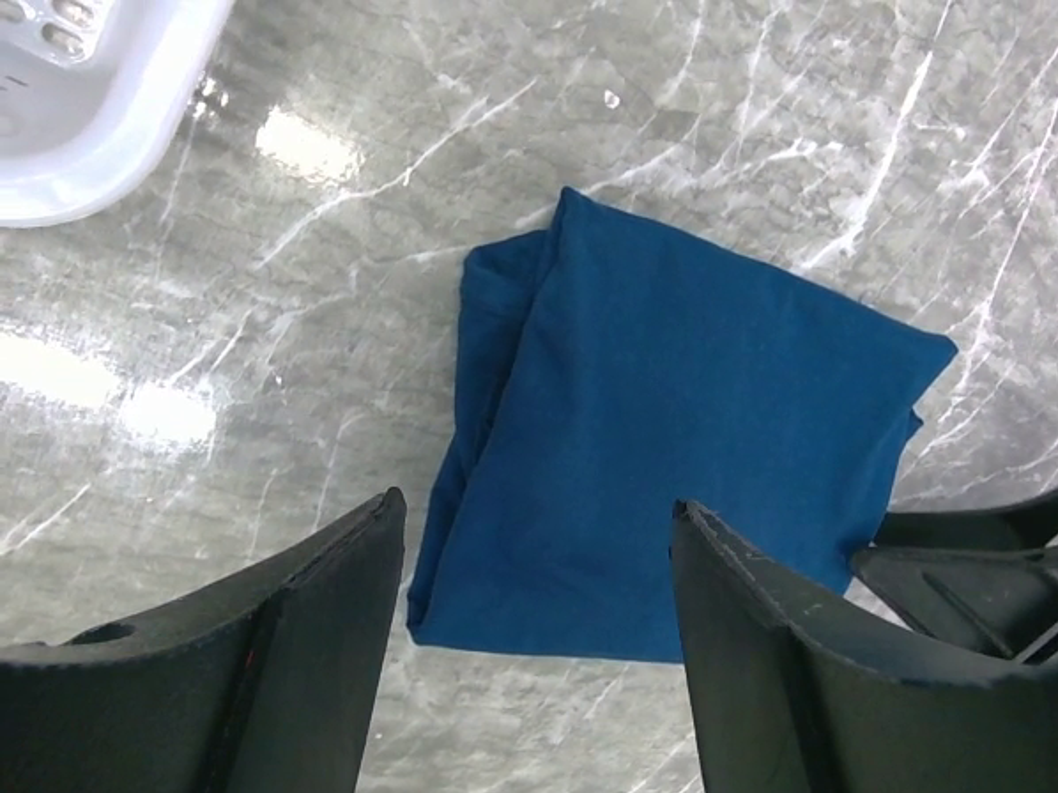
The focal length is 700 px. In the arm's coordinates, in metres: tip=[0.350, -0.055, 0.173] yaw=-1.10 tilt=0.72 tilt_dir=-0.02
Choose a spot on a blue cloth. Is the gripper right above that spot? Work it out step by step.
Blue cloth: at (646, 367)
Going straight down, the gripper lands at: (408, 379)
Offset right in the picture ≈ 0.098 m
Offset up in the picture ≈ 0.004 m
Picture right, in the arm's axes = (cos(yaw), sin(yaw)) = (cos(-1.10), sin(-1.10)) = (0.454, -0.891)
Picture up, in the arm's axes = (-sin(yaw), cos(yaw)) = (0.891, 0.454)
Move = offset right · picture right + offset up · picture up = 0.098 · (0.454, -0.891) + 0.004 · (0.891, 0.454) = (0.048, -0.086) m
Goal = tip + move = (0.350, -0.055) + (0.048, -0.086) = (0.398, -0.141) m
Distance to move = √(0.048² + (-0.086)²) = 0.098 m
Lined up (within 0.02 m)? 0.098 ≥ 0.02, so no
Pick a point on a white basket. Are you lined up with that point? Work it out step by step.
White basket: at (135, 45)
Going straight down, the gripper lands at: (408, 379)
Offset right in the picture ≈ -0.072 m
Offset up in the picture ≈ 0.096 m
Picture right, in the arm's axes = (cos(yaw), sin(yaw)) = (cos(-1.10), sin(-1.10)) = (0.454, -0.891)
Picture up, in the arm's axes = (-sin(yaw), cos(yaw)) = (0.891, 0.454)
Move = offset right · picture right + offset up · picture up = -0.072 · (0.454, -0.891) + 0.096 · (0.891, 0.454) = (0.053, 0.108) m
Goal = tip + move = (0.350, -0.055) + (0.053, 0.108) = (0.403, 0.053) m
Distance to move = √(0.053² + 0.108²) = 0.120 m
Lined up (within 0.02 m)? 0.120 ≥ 0.02, so no
